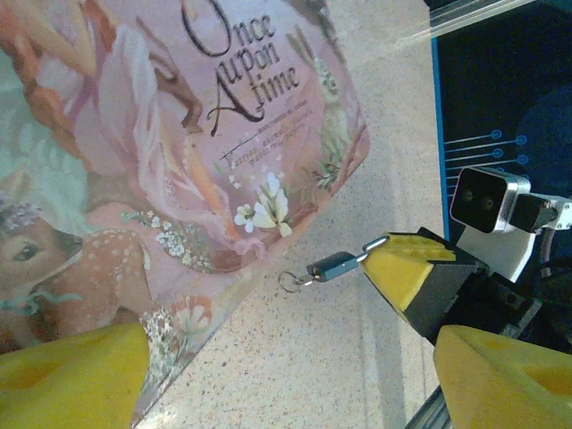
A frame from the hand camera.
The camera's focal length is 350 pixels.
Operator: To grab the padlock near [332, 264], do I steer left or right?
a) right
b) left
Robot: a
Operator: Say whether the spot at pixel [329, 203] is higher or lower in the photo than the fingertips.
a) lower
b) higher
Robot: b
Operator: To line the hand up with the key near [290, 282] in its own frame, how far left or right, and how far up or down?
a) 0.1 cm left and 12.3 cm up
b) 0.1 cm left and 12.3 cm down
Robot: b
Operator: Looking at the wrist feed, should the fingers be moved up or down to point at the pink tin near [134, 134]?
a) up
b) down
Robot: a
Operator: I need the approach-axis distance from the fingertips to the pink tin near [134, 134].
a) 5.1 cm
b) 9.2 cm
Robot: a
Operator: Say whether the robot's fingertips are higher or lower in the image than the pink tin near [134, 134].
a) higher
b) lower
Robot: b
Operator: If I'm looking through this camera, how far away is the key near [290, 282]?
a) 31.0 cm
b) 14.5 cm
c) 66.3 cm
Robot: a
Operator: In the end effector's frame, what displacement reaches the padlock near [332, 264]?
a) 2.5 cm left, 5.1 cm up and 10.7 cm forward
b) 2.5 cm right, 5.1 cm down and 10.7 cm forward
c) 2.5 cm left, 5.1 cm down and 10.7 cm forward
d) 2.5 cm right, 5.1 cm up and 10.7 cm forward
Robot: b
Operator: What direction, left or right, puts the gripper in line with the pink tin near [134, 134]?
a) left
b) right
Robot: a
